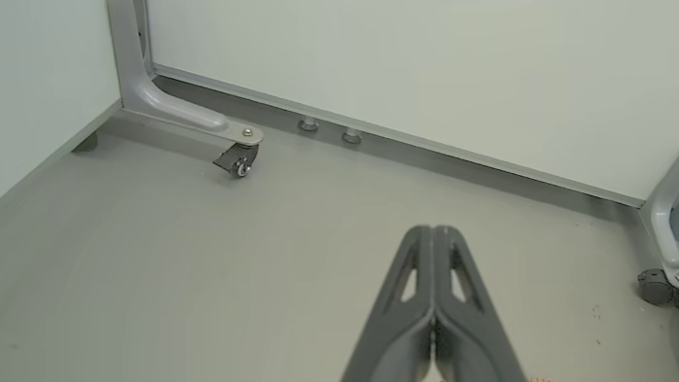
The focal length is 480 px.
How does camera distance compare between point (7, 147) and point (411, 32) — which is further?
point (411, 32)

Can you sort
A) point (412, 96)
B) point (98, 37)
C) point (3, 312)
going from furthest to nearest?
point (412, 96) > point (98, 37) > point (3, 312)

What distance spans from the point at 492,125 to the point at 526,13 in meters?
0.20

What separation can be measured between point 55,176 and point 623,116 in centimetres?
93.4

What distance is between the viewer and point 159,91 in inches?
32.49

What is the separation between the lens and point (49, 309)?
0.61 m

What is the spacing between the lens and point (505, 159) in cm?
89.0

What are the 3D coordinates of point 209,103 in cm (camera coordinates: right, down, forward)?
(-24.6, -16.6, 99.4)

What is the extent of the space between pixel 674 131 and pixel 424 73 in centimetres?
46.3

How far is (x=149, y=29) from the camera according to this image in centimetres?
90.2

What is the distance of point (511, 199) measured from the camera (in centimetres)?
94.6

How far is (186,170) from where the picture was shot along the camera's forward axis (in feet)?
2.81

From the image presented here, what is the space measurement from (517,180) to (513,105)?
9.26 inches

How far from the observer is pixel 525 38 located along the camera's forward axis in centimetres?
75.9

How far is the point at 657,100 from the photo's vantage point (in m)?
0.76

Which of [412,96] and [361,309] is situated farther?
[412,96]

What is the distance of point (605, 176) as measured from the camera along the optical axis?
860 millimetres

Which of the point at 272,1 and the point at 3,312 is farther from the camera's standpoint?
the point at 272,1

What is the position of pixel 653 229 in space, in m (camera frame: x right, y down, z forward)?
(0.597, 0.068, 0.819)

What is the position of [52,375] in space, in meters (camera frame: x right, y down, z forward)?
(-0.318, 0.206, 0.549)

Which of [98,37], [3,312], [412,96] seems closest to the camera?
[3,312]

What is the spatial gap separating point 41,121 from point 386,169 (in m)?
0.55
